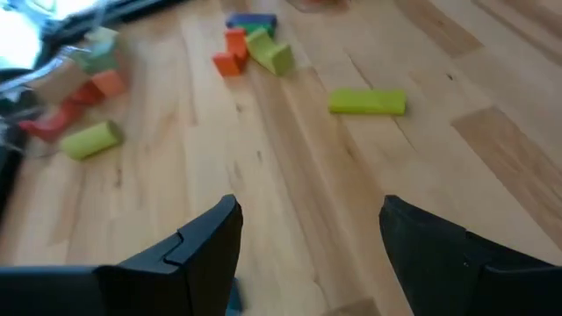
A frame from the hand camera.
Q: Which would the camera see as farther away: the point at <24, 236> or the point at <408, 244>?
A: the point at <24, 236>
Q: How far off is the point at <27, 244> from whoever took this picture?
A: 298mm
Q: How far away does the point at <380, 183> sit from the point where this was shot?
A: 249mm
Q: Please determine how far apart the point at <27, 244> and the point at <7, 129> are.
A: 198mm
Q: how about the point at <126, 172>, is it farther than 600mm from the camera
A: no
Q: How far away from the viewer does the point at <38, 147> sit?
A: 383mm
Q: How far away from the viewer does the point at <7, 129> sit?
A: 393mm
